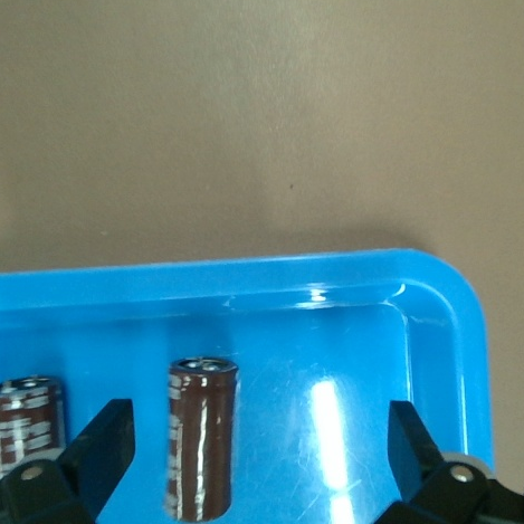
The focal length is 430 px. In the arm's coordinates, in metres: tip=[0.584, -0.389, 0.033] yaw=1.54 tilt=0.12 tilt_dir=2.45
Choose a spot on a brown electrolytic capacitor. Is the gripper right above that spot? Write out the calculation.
Brown electrolytic capacitor: at (202, 434)
Where the gripper would land: (260, 393)
Gap right in the picture ~ -0.024 m
Gap up in the picture ~ -0.007 m
Picture right, in the arm's axes = (cos(yaw), sin(yaw)) = (cos(1.54), sin(1.54)) = (0.031, 1.000)
Picture up, in the arm's axes = (-sin(yaw), cos(yaw)) = (-1.000, 0.031)
Move = gap right * picture right + gap up * picture up = -0.024 * (0.031, 1.000) + (-0.007) * (-1.000, 0.031) = (0.006, -0.024) m
New position = tip + move = (0.584, -0.389) + (0.006, -0.024) = (0.590, -0.413) m
Distance to move = sqrt(0.006**2 + (-0.024)**2) = 0.025 m
Lined up (within 0.02 m)? 0.025 >= 0.02, so no
